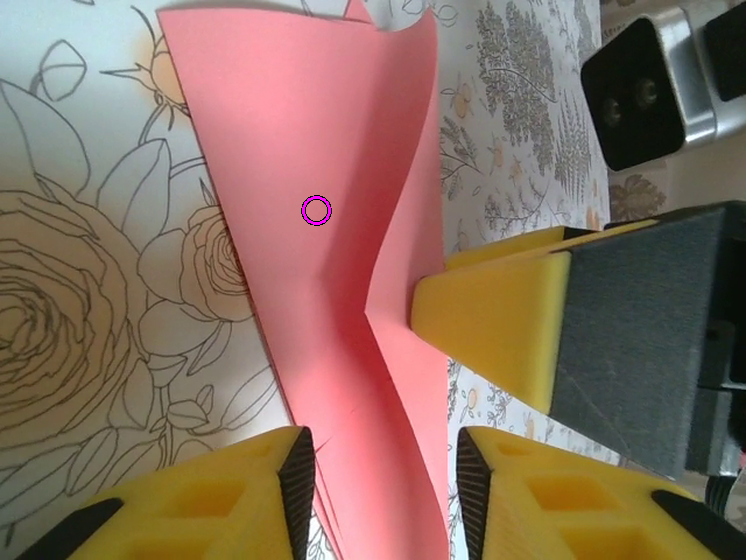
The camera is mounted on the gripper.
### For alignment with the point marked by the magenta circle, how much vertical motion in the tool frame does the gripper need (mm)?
37 mm up

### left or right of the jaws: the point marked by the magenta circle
left

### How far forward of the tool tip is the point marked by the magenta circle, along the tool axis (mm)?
43 mm

